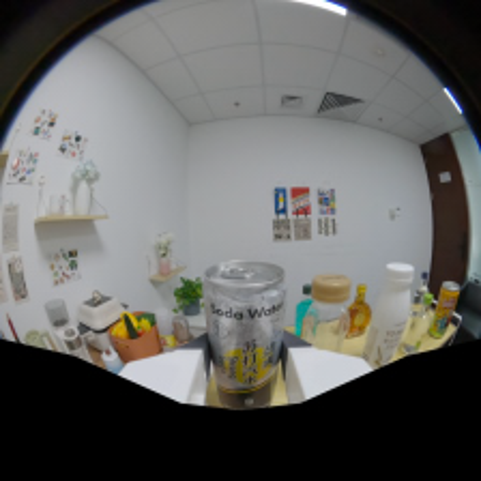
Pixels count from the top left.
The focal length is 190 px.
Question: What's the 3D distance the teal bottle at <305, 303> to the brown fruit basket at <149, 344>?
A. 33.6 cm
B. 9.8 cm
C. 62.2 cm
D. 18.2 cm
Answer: C.

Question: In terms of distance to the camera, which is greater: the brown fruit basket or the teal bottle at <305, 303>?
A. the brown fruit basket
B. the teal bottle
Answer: A.

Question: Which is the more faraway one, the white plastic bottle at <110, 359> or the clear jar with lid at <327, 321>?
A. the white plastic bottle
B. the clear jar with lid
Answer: A.

